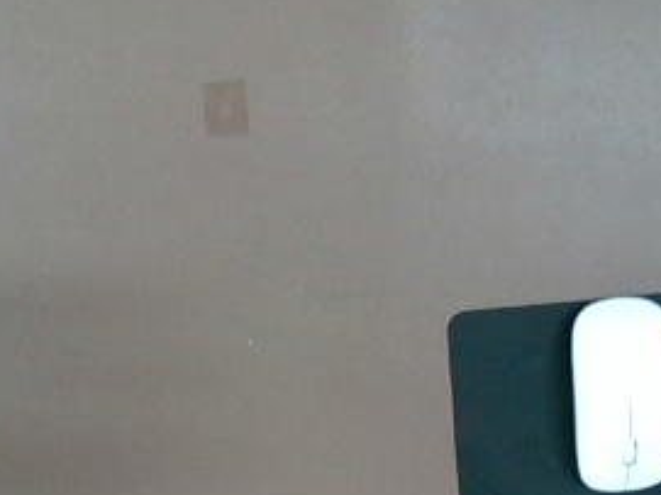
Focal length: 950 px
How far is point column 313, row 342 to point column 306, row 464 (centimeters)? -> 7.4 cm
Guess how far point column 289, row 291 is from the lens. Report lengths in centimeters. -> 54.8 cm
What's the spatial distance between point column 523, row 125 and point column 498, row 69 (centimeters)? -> 3.4 cm
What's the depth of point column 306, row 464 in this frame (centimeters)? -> 55.5 cm
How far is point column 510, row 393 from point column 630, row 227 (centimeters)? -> 11.5 cm
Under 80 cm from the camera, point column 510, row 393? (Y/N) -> Y
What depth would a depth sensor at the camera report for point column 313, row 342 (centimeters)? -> 55.0 cm
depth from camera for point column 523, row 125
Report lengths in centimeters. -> 54.4 cm
